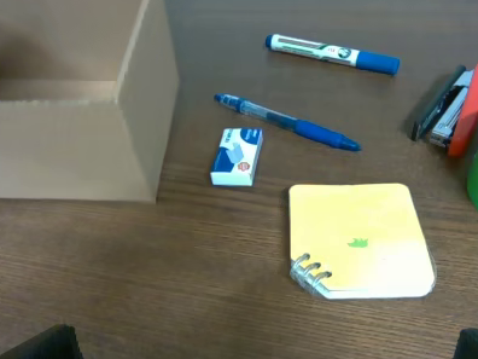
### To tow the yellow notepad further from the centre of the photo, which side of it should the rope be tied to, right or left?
Right.

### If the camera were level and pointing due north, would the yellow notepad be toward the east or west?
East.

